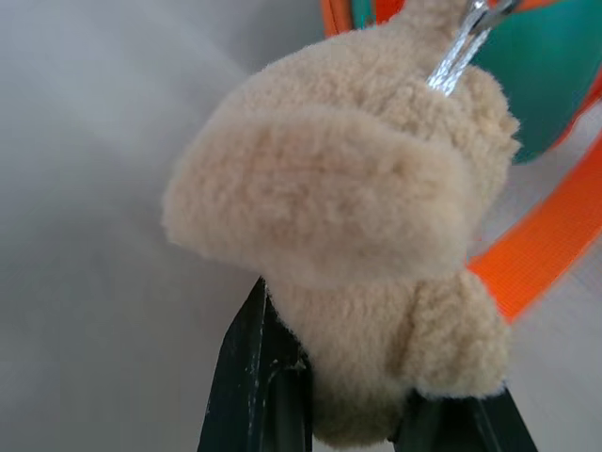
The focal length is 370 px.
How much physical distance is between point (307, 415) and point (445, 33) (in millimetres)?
71

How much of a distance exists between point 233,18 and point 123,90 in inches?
2.96

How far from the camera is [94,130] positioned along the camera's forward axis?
0.13 m

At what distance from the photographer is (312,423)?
0.07 metres

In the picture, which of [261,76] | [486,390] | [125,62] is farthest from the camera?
[125,62]

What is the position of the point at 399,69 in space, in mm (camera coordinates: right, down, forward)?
(17, -27, 63)

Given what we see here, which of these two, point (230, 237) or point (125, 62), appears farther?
point (125, 62)

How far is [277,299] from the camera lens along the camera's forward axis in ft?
0.21

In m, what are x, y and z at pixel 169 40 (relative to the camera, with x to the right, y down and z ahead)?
(-0.059, -0.084, 0.165)

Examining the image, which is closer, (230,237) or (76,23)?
(230,237)

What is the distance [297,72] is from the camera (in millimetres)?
69

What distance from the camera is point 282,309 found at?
0.203 feet

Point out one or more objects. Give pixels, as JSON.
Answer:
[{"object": "tan plush charm", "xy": [347, 264]}]

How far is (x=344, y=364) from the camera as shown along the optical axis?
0.06 meters

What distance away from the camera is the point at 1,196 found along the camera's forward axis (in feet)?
0.36

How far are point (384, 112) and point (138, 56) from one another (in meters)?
0.14

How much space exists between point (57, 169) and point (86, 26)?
75 mm

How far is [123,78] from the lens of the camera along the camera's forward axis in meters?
0.15
